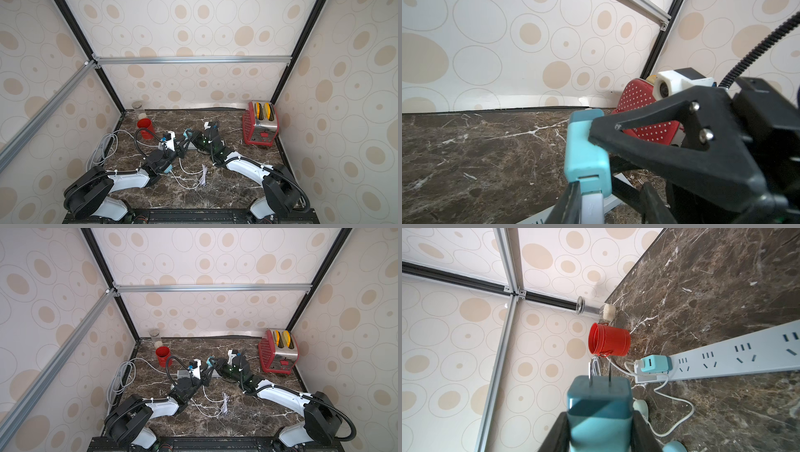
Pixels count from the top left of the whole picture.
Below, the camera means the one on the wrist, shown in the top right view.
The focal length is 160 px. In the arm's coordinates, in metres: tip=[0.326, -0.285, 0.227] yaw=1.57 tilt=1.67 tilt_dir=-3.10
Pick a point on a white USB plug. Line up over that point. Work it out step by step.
White USB plug: at (592, 212)
Spot straight below the gripper: (609, 190)
Error right in the image ≈ -0.006 m
Error up in the image ≈ -0.007 m
Image right, in the arm's axes = (cos(yaw), sin(yaw)) = (cos(1.57), sin(1.57)) = (0.001, 1.000)
Image up, in the arm's axes = (-sin(yaw), cos(yaw)) = (-1.000, 0.001)
Move = error right × image right + error up × image up = -0.006 × (0.001, 1.000) + (-0.007) × (-1.000, 0.001) = (0.007, -0.006) m
Target = tip + move = (0.326, -0.285) + (0.007, -0.006) = (0.333, -0.291) m
Length of the move = √(0.007² + (-0.006)²) = 0.009 m
Lined up before moving (within 0.02 m)? 0.009 < 0.02, so yes
